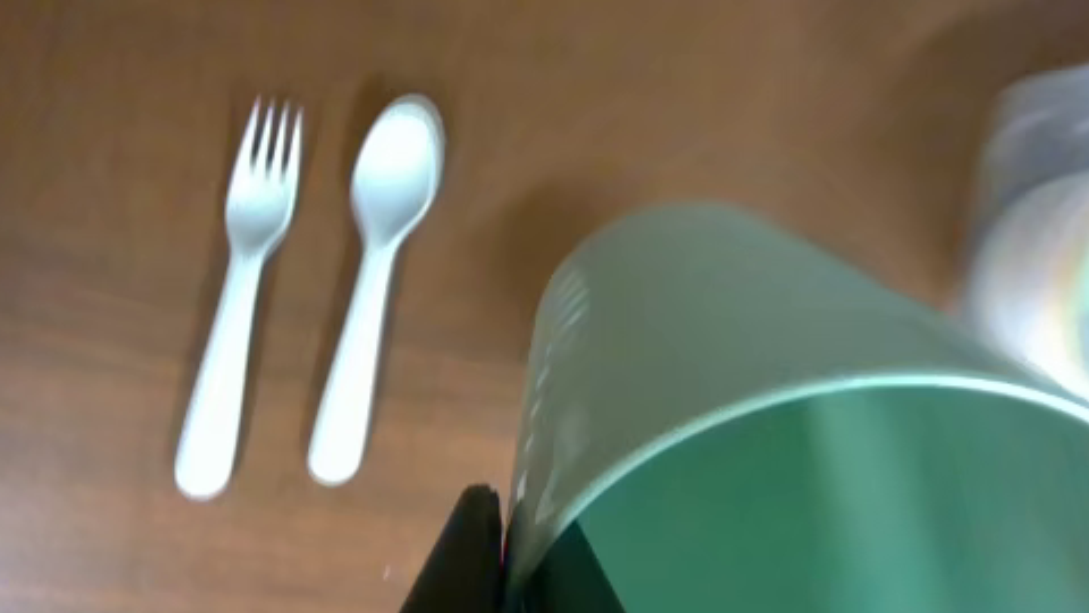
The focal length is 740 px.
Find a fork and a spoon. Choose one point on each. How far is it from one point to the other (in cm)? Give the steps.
Fork: at (268, 169), depth ~ 29.7 cm
Spoon: at (398, 162), depth ~ 30.6 cm
Difference in the image plane ~ 5.1 cm
Depth difference = 30.6 - 29.7 = 0.9 cm
Distance = sqrt(difference in the image plane**2 + depth difference**2) = sqrt(5.1**2 + 0.9**2) = 5.2 cm
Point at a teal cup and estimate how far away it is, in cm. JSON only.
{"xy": [822, 496], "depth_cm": 13.8}
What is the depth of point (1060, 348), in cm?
28.9
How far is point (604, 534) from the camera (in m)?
0.142
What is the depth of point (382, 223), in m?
0.308
